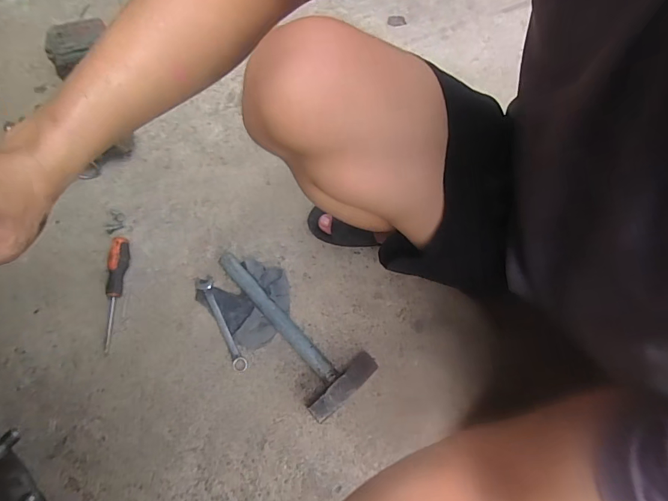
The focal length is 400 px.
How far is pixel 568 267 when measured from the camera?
0.906 ft

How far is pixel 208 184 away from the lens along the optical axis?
74.4cm

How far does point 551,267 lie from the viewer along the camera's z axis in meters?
0.305

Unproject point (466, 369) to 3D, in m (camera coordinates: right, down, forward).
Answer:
(0.198, 0.179, 0.598)

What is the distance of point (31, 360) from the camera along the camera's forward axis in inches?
24.97

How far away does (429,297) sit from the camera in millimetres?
642

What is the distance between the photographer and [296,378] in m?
0.608

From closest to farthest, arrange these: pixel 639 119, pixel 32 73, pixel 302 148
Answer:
1. pixel 639 119
2. pixel 302 148
3. pixel 32 73

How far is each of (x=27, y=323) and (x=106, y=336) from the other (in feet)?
0.458

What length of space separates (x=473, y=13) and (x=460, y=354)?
71.8cm

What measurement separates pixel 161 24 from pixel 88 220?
0.537 meters

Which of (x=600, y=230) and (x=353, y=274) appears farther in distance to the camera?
(x=353, y=274)

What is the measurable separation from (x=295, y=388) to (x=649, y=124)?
53.8cm

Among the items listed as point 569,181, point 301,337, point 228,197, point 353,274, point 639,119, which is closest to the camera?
point 639,119

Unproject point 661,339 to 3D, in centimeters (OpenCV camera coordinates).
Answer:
(16.7, 4.6, 20.4)

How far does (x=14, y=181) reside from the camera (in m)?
0.260

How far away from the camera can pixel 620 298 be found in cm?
22.7

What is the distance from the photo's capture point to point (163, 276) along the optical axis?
26.66 inches

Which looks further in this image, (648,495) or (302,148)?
(302,148)

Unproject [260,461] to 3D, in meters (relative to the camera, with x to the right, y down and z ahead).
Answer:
(-0.105, 0.300, 0.569)

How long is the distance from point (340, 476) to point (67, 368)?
0.452m

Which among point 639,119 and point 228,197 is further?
point 228,197
